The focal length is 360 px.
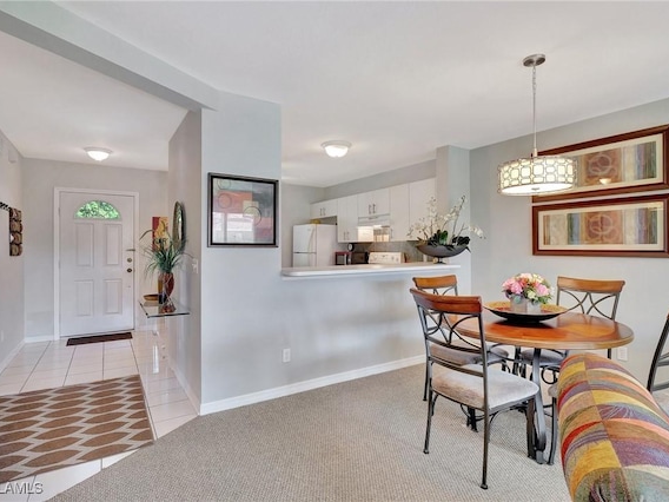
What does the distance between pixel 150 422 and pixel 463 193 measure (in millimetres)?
3797

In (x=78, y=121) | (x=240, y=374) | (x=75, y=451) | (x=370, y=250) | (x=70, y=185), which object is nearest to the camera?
(x=75, y=451)

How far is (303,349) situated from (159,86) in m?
2.25

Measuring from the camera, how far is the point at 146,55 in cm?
224

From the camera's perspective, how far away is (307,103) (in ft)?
9.97

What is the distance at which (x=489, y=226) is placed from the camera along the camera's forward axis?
13.6 ft

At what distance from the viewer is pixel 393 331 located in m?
3.74

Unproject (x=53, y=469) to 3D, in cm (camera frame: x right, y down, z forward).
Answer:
(-155, 121, 203)

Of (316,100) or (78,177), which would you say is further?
(78,177)

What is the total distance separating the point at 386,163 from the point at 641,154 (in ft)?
9.50

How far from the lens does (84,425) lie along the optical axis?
8.35ft

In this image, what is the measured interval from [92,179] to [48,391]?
3.14 m

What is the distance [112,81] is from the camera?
8.52 ft

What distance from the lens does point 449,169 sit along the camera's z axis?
13.8 ft

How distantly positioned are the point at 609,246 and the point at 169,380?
415 centimetres

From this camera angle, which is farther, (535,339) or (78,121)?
(78,121)

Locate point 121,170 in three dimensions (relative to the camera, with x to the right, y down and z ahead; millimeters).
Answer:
(-3090, -1175, 5337)

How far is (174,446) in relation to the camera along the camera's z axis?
2.26 m

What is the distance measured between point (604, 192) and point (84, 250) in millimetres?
6247

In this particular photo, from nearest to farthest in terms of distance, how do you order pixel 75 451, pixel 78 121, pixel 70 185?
pixel 75 451 → pixel 78 121 → pixel 70 185

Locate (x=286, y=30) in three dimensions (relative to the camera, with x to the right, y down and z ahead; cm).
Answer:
(-26, -122, 201)

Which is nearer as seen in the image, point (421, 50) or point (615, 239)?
point (421, 50)

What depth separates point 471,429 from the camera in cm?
243
